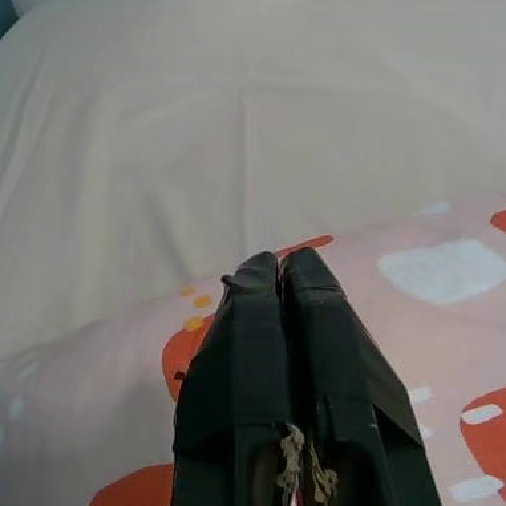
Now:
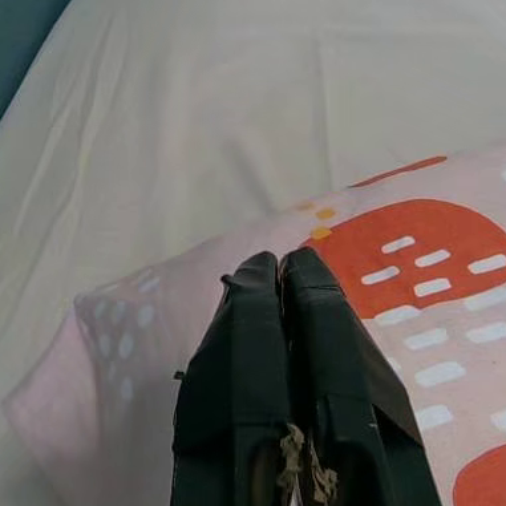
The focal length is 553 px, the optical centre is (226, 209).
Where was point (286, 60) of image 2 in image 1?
[209, 109]
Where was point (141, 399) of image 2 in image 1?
[4, 502]
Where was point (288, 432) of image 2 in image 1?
on the gripper
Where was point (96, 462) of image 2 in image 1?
out of view
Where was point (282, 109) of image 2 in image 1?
[201, 161]
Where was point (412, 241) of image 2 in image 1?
hidden
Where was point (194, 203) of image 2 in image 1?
[107, 260]
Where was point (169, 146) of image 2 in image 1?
[87, 198]
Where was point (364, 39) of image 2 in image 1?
[287, 90]
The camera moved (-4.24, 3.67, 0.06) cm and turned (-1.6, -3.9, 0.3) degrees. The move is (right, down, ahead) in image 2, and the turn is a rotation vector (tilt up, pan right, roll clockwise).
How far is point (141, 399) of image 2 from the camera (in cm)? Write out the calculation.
In image 1: (4, 502)
Lens distortion: small
Corrected for the turn = (4, 502) rotated by (1.6, 3.9, -0.3) degrees = (51, 477)
Disparity in x = 51 - 141 = -90 px
Pixels from centre = 51 - 226 = -175 px
Depth = (focal length * move right - pixels from centre * move ahead) / disparity = (553 * (-4.24) - (-175) * 0.06) / (-90) = (-2344.72 - (-10.5)) / (-90) = -2334.22 / (-90) = 25.9 cm
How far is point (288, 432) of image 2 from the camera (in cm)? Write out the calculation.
In image 1: it moves with the camera, so can't triangulate
Depth: about 6.3 cm
